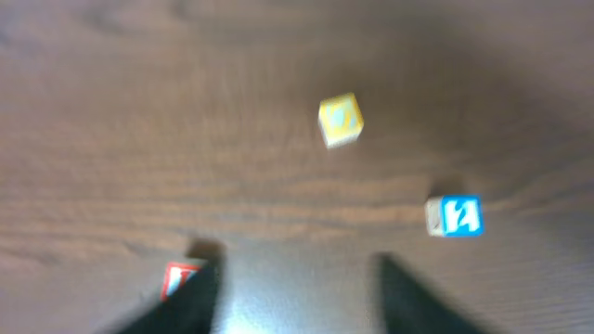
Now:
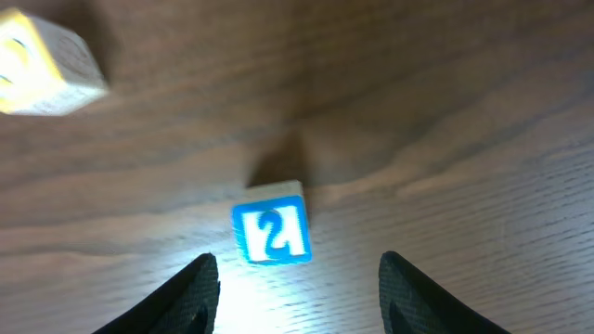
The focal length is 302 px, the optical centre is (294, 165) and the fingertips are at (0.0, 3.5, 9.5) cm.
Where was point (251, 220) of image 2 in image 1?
[451, 206]
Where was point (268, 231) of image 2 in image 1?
[459, 214]
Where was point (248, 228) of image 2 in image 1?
[448, 211]
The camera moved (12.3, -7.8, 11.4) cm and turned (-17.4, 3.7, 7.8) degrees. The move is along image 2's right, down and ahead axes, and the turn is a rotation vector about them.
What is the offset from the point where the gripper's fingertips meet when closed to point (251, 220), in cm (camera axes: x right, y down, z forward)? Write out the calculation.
In image 1: (451, 206)
Lens distortion: small
Corrected for the turn = (451, 206) rotated by (17.4, -3.7, -7.8) degrees = (427, 94)
Shift in x = 427 - 251 = 176 px
Pixels from centre = 427 - 294 = 133 px
Depth = (focal length · move right - pixels from centre · move ahead) / shift = (302 · 12.3 - 133 · 11.4) / 176 = (3714.6 - 1516.2) / 176 = 2198.4 / 176 = 12.5 cm
Right of the camera = (x - centre x) · depth / focal length = (251 - 294) · 12.5 / 302 = -1.8 cm
Down from the camera = (y - centre y) · depth / focal length = (220 - 165) · 12.5 / 302 = 2.3 cm
From the fingertips = (right, down, depth) - fingertips = (-1.8, 2.3, 12.5) - (0.0, 3.5, 9.5) = (-1.8, -1.2, 3.0) cm
Between the fingers? no
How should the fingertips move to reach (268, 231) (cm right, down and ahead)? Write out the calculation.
In image 1: (459, 214)
Lens distortion: small
Corrected for the turn = (459, 214) rotated by (17.4, -3.7, -7.8) degrees = (434, 101)
Shift in x = 434 - 268 = 166 px
Pixels from centre = 434 - 294 = 140 px
Depth = (focal length · move right - pixels from centre · move ahead) / shift = (302 · 12.3 - 140 · 11.4) / 166 = (3714.6 - 1596) / 166 = 2118.6 / 166 = 12.8 cm
Right of the camera = (x - centre x) · depth / focal length = (268 - 294) · 12.8 / 302 = -1.1 cm
Down from the camera = (y - centre y) · depth / focal length = (231 - 165) · 12.8 / 302 = 2.8 cm
From the fingertips = (right, down, depth) - fingertips = (-1.1, 2.8, 12.8) - (0.0, 3.5, 9.5) = (-1.1, -0.7, 3.3) cm
Between the fingers? no
